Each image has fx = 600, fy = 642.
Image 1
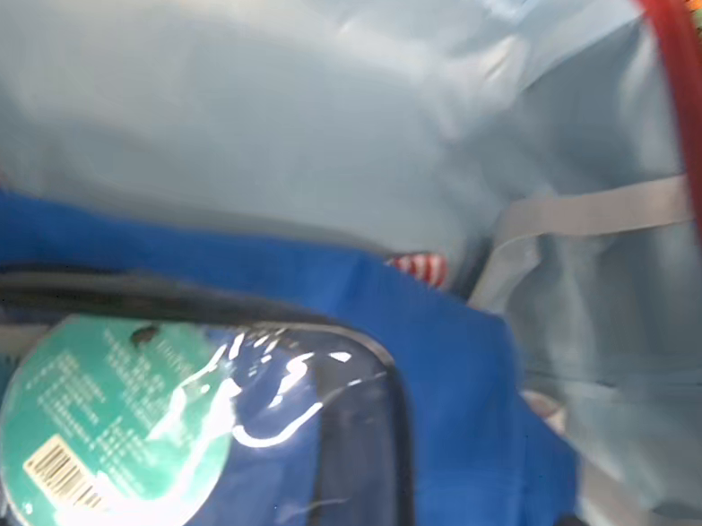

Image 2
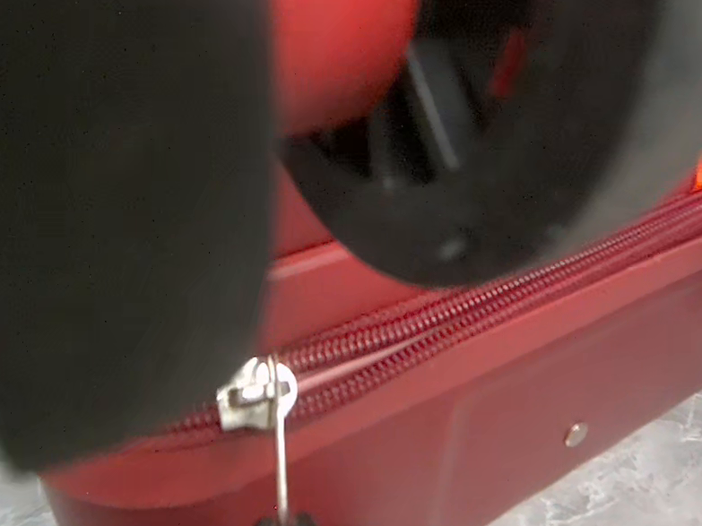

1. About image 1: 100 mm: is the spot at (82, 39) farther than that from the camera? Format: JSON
{"estimate": true}
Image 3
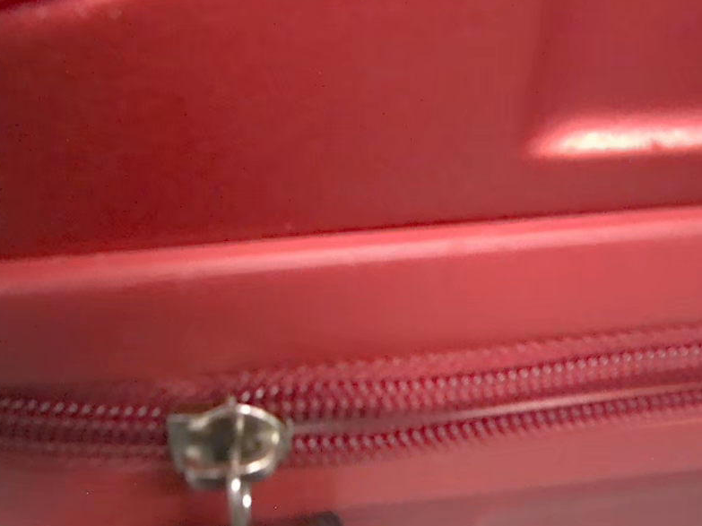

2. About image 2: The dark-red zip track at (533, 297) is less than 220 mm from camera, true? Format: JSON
{"estimate": true}
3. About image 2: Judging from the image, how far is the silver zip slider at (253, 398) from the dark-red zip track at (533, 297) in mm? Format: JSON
{"estimate_mm": 82}
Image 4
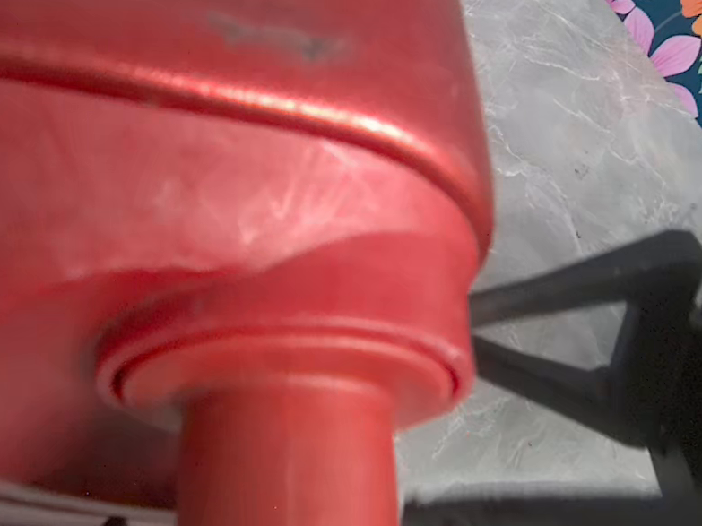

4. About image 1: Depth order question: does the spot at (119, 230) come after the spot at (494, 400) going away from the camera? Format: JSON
{"estimate": false}
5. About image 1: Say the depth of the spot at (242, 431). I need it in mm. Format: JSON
{"estimate_mm": 173}
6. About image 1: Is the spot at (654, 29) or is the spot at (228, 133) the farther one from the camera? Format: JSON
{"estimate": "spot at (654, 29)"}
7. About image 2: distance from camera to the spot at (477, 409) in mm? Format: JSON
{"estimate_mm": 181}
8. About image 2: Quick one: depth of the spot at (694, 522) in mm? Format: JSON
{"estimate_mm": 240}
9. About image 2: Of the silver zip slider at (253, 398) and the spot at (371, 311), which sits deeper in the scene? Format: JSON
{"estimate": "spot at (371, 311)"}
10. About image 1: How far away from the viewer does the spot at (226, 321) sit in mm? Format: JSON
{"estimate_mm": 157}
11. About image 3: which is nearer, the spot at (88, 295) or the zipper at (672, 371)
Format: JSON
{"estimate": "spot at (88, 295)"}
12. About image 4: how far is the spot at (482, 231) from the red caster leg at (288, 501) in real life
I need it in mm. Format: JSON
{"estimate_mm": 34}
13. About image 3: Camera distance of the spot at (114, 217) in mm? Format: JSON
{"estimate_mm": 67}
